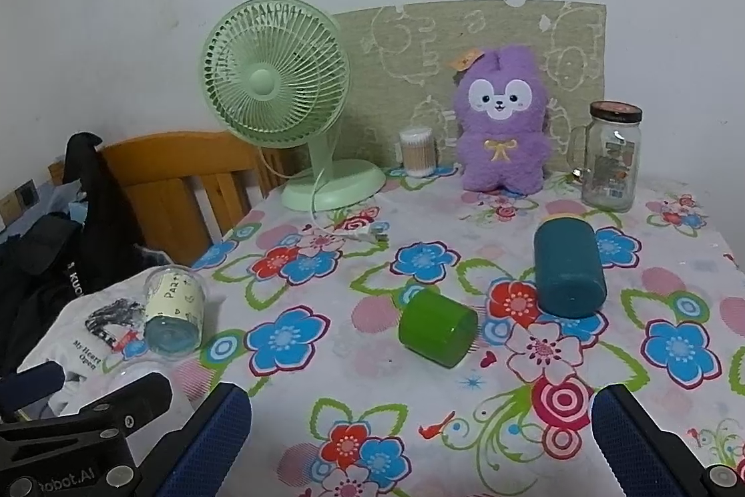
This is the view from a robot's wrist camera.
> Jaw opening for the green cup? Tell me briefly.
The physical width of the green cup comes out to 63 millimeters.
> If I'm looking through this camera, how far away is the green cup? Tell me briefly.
The camera sees the green cup at a depth of 314 millimeters.
